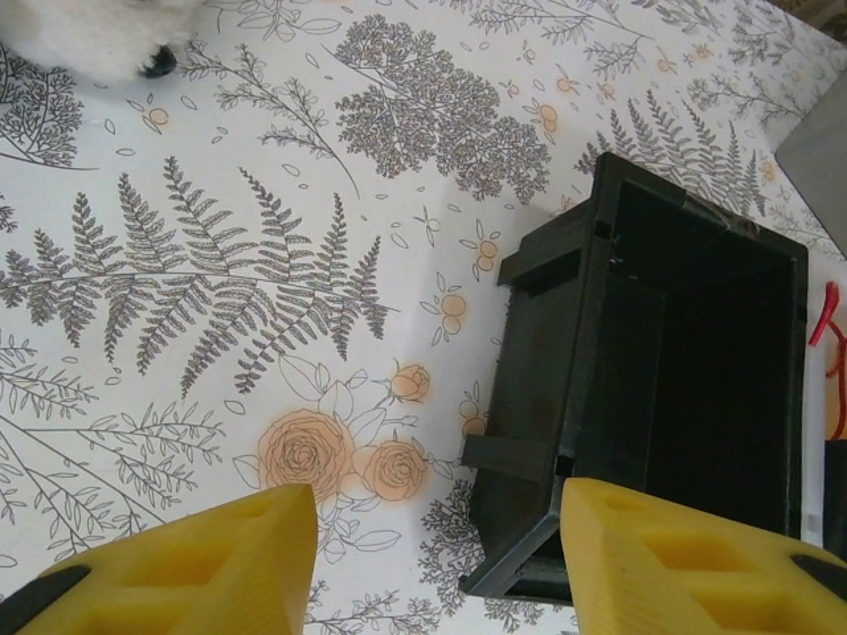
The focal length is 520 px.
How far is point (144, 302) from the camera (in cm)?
20.7
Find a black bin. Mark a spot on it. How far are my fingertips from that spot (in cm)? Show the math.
Where the fingertips would meet: at (437, 506), depth: about 9.4 cm
Black bin: at (537, 369), depth: about 21.0 cm
Ahead = object depth - fingertip depth = 21.0 - 9.4 = 11.6 cm
Right of the fingertips: about 4.3 cm
Down from the fingertips: about -1.3 cm
Straight-line distance = sqrt(ahead^2 + right^2 + down^2) = sqrt(11.6^2 + 4.3^2 + (-1.3)^2) = 12.4 cm
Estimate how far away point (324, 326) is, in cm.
23.2
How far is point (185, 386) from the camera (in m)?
0.208
